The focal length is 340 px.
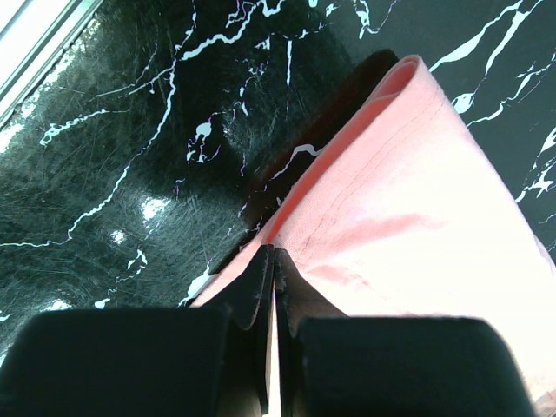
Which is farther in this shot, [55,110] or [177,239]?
[177,239]

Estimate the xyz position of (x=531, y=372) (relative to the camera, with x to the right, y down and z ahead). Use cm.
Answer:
(28.7, 18.3, 38.2)

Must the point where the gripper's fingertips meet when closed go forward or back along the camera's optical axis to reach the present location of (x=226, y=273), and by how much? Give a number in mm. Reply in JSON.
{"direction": "forward", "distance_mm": 32}

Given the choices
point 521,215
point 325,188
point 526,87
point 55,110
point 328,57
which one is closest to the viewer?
point 55,110

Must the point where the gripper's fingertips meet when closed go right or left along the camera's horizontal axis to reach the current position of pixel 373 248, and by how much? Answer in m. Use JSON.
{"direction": "right", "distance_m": 0.059}

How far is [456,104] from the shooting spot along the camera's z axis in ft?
0.574

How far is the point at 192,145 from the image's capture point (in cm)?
14.3

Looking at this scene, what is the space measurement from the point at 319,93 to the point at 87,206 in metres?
0.111

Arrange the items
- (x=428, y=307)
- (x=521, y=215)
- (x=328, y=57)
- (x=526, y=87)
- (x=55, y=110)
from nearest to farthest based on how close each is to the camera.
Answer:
(x=55, y=110) < (x=328, y=57) < (x=526, y=87) < (x=521, y=215) < (x=428, y=307)

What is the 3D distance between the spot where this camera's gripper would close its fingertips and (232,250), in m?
0.037

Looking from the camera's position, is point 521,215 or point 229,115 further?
point 521,215

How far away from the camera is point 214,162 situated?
0.150 metres

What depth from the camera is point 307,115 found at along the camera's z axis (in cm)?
15.2

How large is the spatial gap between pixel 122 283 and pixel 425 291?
202 mm

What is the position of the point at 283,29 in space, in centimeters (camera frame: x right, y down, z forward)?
(0.2, -7.1, 13.1)

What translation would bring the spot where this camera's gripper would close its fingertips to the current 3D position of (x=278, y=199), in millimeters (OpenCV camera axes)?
(1, -25, 22)

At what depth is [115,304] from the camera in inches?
6.79

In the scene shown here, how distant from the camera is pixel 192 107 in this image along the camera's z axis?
0.135m

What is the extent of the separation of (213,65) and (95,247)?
96mm

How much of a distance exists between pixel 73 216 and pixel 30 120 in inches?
1.64

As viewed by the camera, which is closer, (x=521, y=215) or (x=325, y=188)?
(x=325, y=188)

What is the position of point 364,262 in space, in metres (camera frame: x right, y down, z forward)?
(0.052, 0.031, 0.207)

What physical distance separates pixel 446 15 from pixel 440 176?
0.079 metres

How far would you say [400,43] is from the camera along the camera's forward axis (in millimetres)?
148

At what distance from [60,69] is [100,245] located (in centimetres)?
7.5

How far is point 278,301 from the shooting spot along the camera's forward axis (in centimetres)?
8.9

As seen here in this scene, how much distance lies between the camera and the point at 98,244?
153mm
